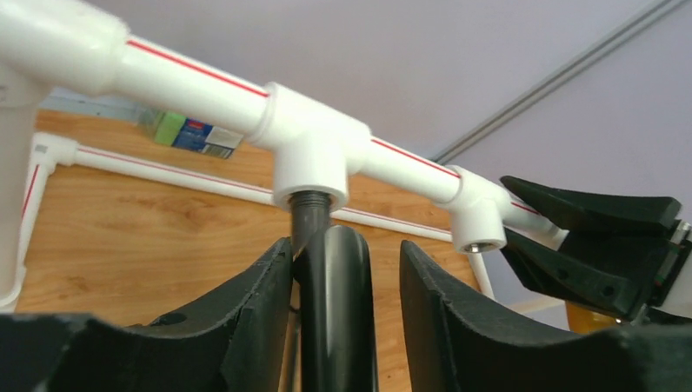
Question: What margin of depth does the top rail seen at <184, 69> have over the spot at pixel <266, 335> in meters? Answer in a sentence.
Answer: The top rail seen at <184, 69> sits 0.063 metres further back.

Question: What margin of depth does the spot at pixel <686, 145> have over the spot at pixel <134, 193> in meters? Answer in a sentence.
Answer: The spot at pixel <686, 145> sits 0.188 metres further back.

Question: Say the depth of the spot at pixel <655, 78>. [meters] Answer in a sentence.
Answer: I'd say 0.745 metres.

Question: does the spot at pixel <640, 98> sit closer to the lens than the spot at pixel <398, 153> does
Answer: no

